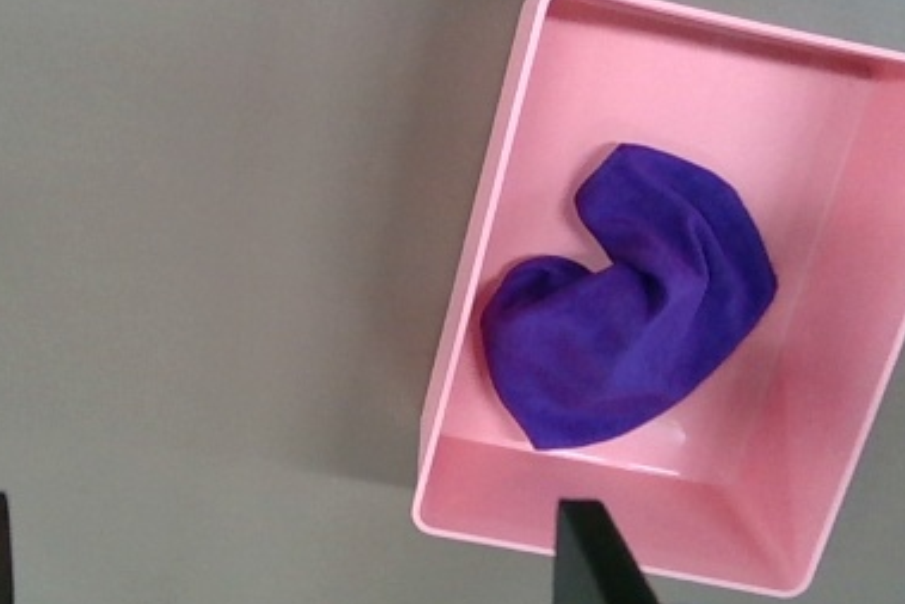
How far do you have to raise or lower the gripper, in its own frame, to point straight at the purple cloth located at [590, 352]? 8.9 centimetres down.
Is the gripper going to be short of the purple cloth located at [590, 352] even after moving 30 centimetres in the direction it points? Yes.
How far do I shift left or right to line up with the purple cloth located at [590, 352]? 15.8 centimetres right.
